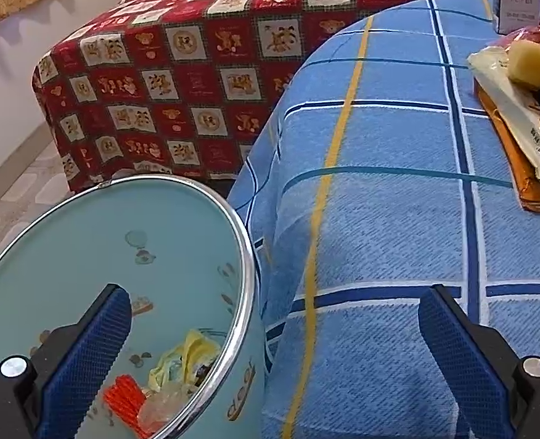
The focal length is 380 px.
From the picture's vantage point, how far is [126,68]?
30.57 inches

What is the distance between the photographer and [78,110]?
90.9cm

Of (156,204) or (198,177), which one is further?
(198,177)

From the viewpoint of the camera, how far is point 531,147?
0.605 feet

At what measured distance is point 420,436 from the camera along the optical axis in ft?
0.387

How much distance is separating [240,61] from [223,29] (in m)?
0.074

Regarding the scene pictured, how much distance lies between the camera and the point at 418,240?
0.545ft

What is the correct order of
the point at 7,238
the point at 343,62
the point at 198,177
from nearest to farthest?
the point at 343,62, the point at 198,177, the point at 7,238

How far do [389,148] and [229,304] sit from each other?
0.204m

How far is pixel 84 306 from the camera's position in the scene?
313 millimetres

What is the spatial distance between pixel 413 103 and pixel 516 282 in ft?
0.525

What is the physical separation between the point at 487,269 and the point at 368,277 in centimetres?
5.4

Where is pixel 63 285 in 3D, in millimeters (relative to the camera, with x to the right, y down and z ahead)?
(-178, 60, 291)

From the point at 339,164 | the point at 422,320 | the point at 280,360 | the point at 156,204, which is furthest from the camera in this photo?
the point at 156,204

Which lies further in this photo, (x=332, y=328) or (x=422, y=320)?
(x=332, y=328)

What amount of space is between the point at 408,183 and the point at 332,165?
4.5 cm

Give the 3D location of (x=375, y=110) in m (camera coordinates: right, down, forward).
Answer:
(0.074, -0.076, 0.251)

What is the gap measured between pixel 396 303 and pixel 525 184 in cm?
10.9

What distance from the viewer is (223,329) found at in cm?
36.5

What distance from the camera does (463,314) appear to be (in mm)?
89

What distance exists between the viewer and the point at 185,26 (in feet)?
2.192

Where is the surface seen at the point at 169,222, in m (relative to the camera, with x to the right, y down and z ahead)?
(-0.078, 0.003, 0.290)

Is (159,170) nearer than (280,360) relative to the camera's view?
No
